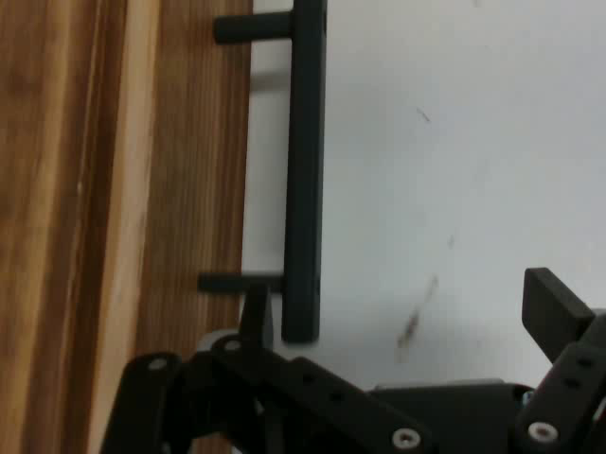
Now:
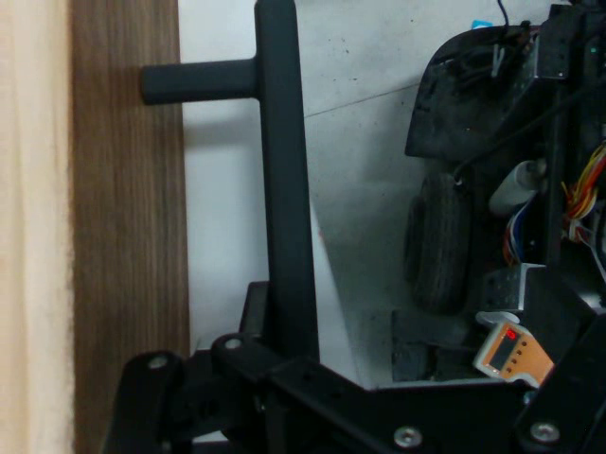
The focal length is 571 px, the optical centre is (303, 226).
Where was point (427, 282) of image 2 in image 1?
out of view
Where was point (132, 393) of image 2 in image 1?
on the gripper
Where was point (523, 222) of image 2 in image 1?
out of view
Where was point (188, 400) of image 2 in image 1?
moved
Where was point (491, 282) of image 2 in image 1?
out of view
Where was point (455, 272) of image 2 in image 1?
out of view
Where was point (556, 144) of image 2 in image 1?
out of view
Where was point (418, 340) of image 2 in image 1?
out of view
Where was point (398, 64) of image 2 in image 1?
out of view
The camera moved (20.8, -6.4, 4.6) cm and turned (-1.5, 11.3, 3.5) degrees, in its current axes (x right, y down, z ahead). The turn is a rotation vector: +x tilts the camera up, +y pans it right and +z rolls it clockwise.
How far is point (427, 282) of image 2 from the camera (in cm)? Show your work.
Match in image 1: out of view, so can't triangulate
Depth by eye: about 63.1 cm
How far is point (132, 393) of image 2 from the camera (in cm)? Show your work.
Match in image 1: it moves with the camera, so can't triangulate
Depth by eye: about 11.8 cm
